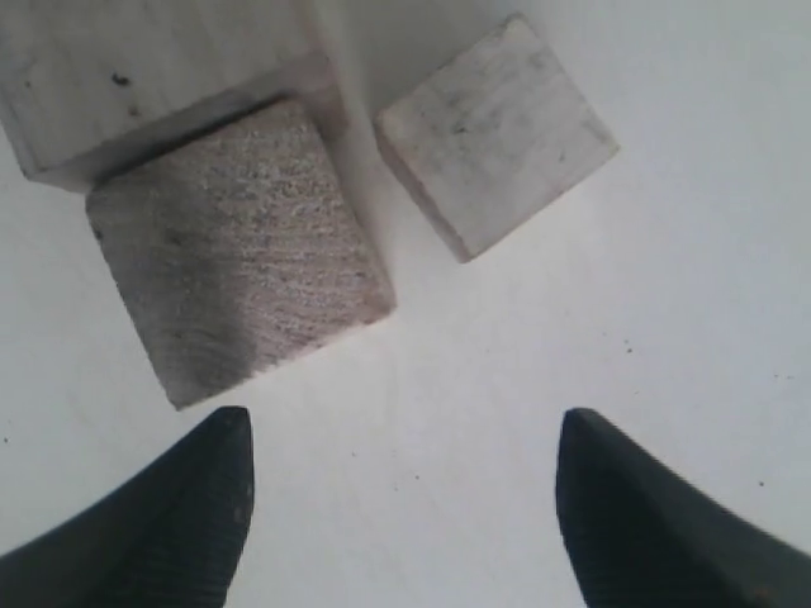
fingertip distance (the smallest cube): 65 mm
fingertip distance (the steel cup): Not in view
